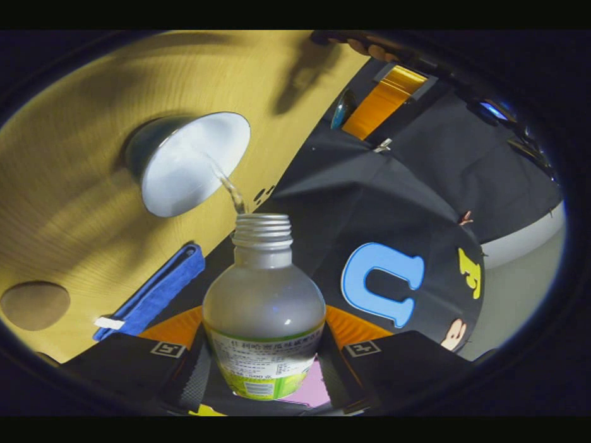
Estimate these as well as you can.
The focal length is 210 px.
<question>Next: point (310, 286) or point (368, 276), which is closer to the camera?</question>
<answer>point (310, 286)</answer>
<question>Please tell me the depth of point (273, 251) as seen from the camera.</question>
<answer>3.3 in</answer>
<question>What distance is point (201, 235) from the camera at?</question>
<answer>14.8 in</answer>
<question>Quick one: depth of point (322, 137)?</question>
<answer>26.5 in</answer>
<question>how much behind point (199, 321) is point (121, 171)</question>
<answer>1.1 in</answer>
